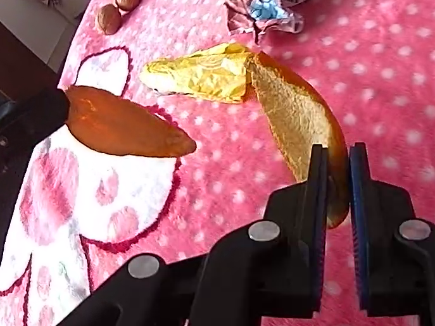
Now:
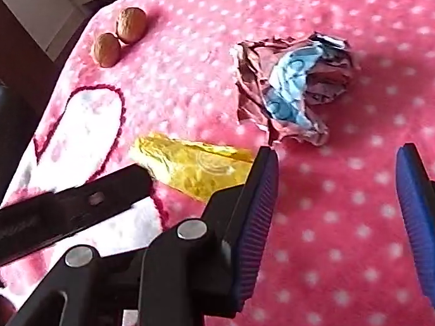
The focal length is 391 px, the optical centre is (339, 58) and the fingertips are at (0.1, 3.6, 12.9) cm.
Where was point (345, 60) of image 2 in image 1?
out of view
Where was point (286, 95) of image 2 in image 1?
out of view
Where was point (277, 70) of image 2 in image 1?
out of view
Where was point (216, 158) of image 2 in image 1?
[212, 57]
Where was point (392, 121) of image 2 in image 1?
[354, 5]
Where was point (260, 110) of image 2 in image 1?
[246, 18]
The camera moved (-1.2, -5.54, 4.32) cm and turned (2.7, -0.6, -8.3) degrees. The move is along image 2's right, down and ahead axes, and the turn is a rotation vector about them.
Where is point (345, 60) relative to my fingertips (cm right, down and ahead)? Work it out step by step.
In image 1: out of view, so can't triangulate
Estimated depth ≈ 21.9 cm
Right of the camera = (x − centre x) × depth ÷ focal length = (345 − 339) × 21.9 ÷ 391 = 0.3 cm
Down from the camera = (y − centre y) × depth ÷ focal length = (60 − 58) × 21.9 ÷ 391 = 0.1 cm
Offset = (right, down, depth) − fingertips = (0.3, 0.1, 21.9) − (0.1, 3.6, 12.9) = (0.2, -3.5, 9.0) cm
Is that point where the fingertips would close? no
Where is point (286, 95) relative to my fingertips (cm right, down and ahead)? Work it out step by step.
In image 1: out of view, so can't triangulate
Estimated depth ≈ 21.0 cm
Right of the camera = (x − centre x) × depth ÷ focal length = (286 − 339) × 21.0 ÷ 391 = -2.8 cm
Down from the camera = (y − centre y) × depth ÷ focal length = (95 − 58) × 21.0 ÷ 391 = 2.0 cm
Offset = (right, down, depth) − fingertips = (-2.8, 2.0, 21.0) − (0.1, 3.6, 12.9) = (-2.9, -1.6, 8.1) cm
Is that point where the fingertips would close? no
